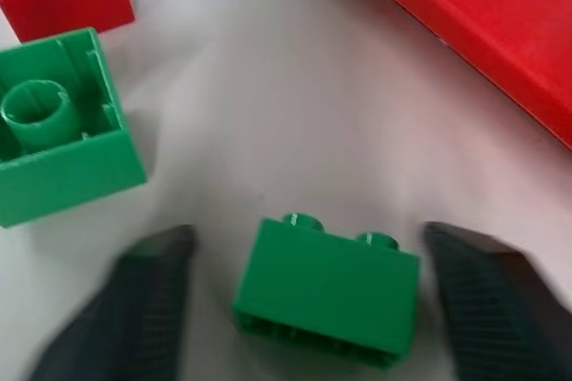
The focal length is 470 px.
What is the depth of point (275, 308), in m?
0.08
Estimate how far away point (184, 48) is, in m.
0.14
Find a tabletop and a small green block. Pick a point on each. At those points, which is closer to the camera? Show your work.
Tabletop: pixel (274, 131), depth: about 12.2 cm
Small green block: pixel (325, 292), depth: about 8.6 cm
Compare the depths: 8.6 < 12.2
Closer to the camera: small green block
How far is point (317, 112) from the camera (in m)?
0.13
